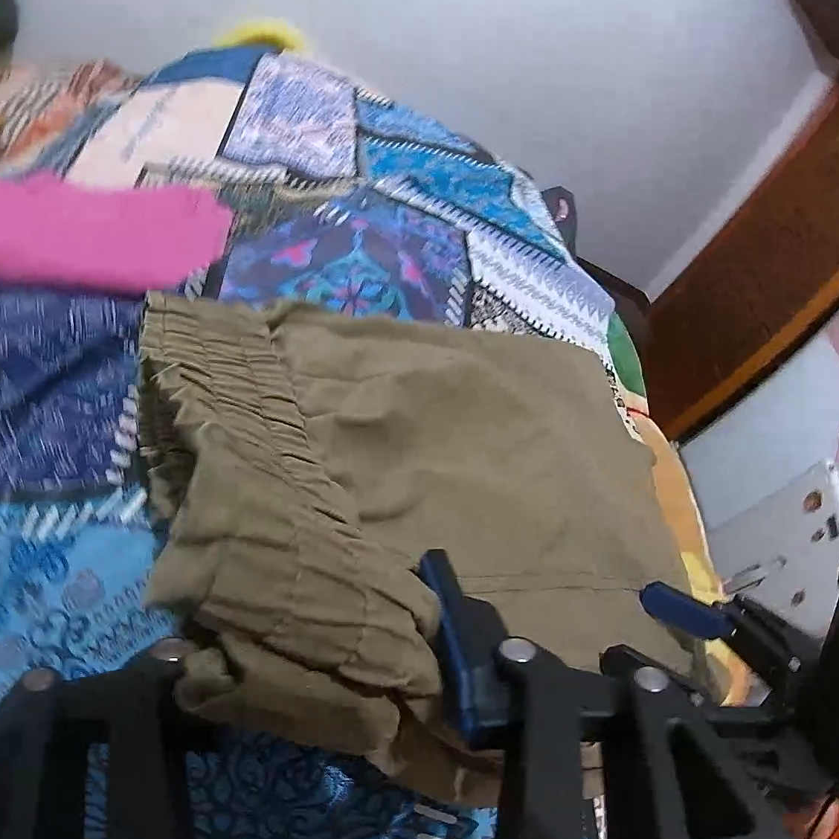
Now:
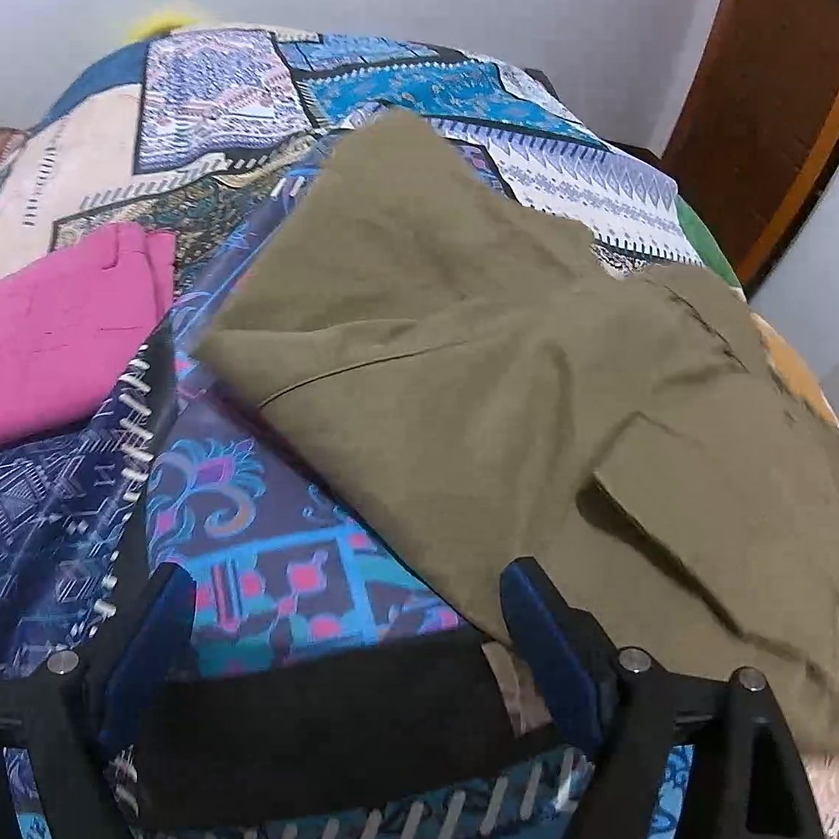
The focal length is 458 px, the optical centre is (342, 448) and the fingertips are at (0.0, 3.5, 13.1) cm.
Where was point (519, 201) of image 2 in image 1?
[472, 274]
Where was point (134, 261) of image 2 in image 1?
[208, 217]
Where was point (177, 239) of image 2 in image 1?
[234, 217]
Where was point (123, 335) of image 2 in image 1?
[190, 258]
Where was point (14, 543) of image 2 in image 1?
[80, 339]
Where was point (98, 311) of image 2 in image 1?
[175, 237]
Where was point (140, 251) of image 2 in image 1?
[212, 213]
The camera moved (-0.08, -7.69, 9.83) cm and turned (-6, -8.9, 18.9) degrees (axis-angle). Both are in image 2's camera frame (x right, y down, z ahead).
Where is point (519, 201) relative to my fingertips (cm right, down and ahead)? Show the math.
Same point in image 1: (472, 274)
Lens distortion: too large to triangulate
Depth ≈ 23.0 cm
Right of the camera ≈ 10.6 cm
Down from the camera ≈ -14.8 cm
From the fingertips = (right, down, depth) - fingertips = (10.6, -14.8, 23.0) - (0.0, 3.5, 13.1) = (10.6, -18.3, 9.9) cm
Between the fingers? no
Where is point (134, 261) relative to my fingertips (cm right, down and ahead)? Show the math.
Same point in image 1: (208, 217)
Lens distortion: too large to triangulate
Depth ≈ 23.3 cm
Right of the camera ≈ -12.3 cm
Down from the camera ≈ -11.0 cm
From the fingertips = (right, down, depth) - fingertips = (-12.3, -11.0, 23.3) - (0.0, 3.5, 13.1) = (-12.3, -14.5, 10.2) cm
Between the fingers? no
